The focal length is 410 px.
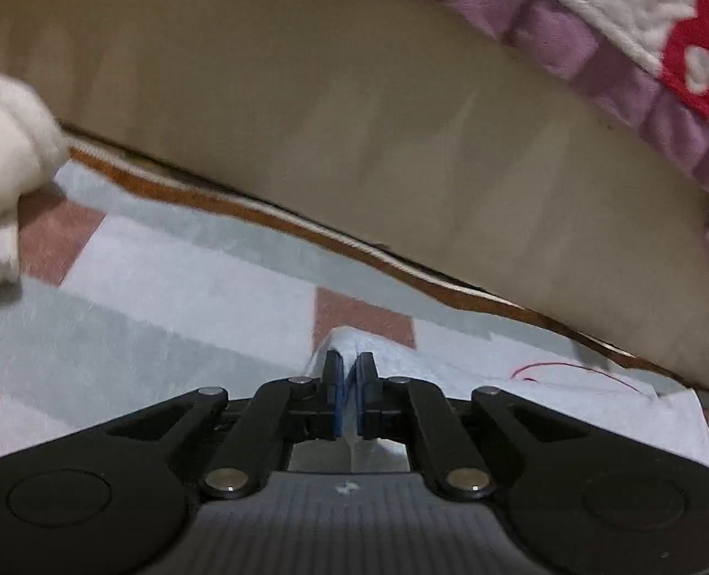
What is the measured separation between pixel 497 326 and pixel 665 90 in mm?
230

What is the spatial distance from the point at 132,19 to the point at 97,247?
151mm

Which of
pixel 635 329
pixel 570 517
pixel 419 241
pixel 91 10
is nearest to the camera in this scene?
pixel 570 517

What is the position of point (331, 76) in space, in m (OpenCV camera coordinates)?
(-0.014, -0.130, 0.231)

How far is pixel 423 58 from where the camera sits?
0.22 metres

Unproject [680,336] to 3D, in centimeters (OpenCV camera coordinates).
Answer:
(42.2, 7.0, 40.6)

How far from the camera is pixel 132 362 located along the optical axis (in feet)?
0.53

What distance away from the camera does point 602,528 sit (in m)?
0.05

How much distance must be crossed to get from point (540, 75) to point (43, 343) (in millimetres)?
317

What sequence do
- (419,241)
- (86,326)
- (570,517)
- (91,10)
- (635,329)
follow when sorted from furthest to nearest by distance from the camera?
1. (635,329)
2. (419,241)
3. (91,10)
4. (86,326)
5. (570,517)

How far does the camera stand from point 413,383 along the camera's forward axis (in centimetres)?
10.5

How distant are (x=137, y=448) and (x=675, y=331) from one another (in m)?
0.55

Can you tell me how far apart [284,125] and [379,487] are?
9.48 inches

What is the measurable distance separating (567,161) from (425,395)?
25.0 centimetres

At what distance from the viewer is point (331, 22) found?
207mm

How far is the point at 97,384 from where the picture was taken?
0.473 feet

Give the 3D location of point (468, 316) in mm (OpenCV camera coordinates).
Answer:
(87, 23, 306)

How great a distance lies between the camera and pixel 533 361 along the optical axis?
305mm

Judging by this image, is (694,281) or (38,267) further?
(694,281)

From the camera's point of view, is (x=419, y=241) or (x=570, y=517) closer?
(x=570, y=517)

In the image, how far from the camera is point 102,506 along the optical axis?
0.05 meters

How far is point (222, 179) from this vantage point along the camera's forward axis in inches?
10.87

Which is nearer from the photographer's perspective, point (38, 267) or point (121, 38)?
point (38, 267)
